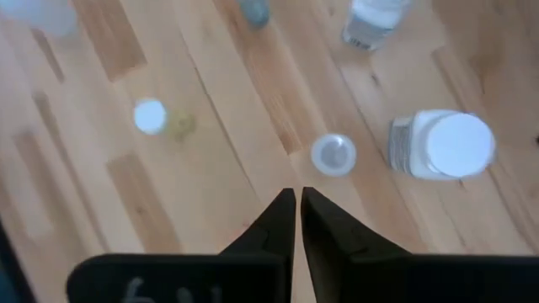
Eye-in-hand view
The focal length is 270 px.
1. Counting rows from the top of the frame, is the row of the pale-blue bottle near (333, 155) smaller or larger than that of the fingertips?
Smaller
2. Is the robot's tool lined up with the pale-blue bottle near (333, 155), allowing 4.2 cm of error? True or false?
False
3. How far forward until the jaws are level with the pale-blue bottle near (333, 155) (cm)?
14.3 cm
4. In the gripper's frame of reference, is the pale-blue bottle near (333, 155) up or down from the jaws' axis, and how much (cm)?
3.5 cm down
